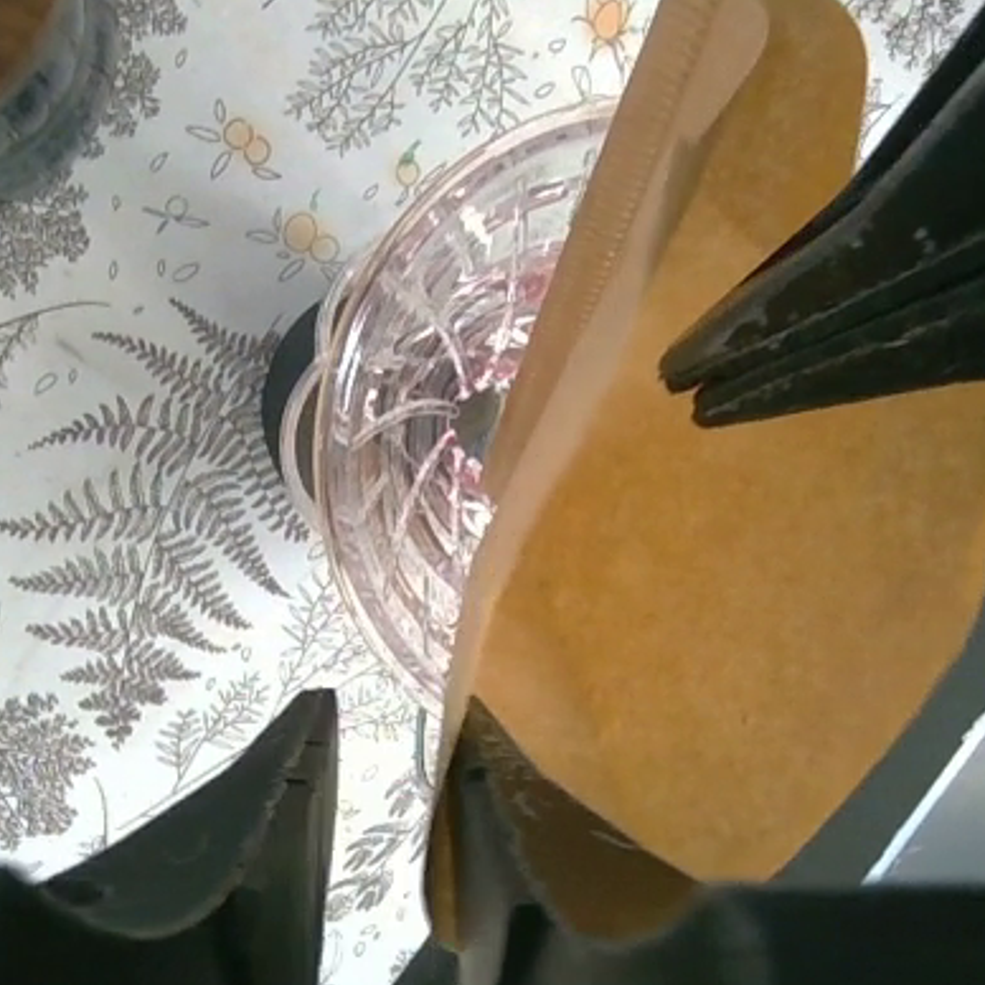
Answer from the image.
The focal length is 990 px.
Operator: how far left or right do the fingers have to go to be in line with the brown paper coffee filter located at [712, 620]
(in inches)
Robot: Estimate: 1.9 in to the right.
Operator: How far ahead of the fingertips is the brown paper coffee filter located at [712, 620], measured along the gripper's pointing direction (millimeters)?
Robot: 10 mm in the pointing direction.
